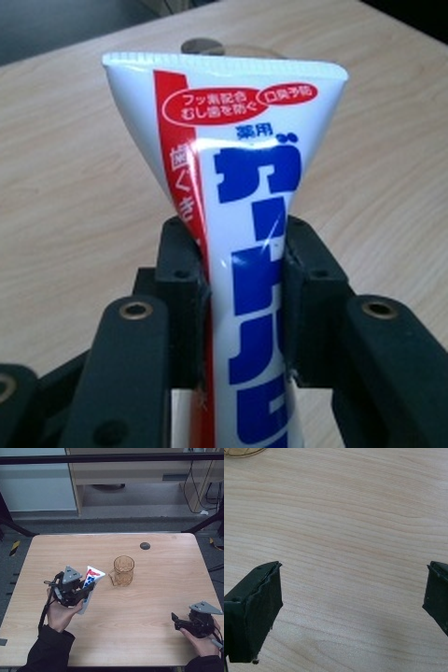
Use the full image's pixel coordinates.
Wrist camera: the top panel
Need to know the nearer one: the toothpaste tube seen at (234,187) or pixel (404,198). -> toothpaste tube seen at (234,187)
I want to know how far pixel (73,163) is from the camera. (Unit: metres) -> 0.330
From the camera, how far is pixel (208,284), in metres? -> 0.087
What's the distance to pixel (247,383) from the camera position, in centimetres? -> 8.9
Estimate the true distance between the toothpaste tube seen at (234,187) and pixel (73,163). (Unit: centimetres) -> 27.8
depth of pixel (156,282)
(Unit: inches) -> 3.0
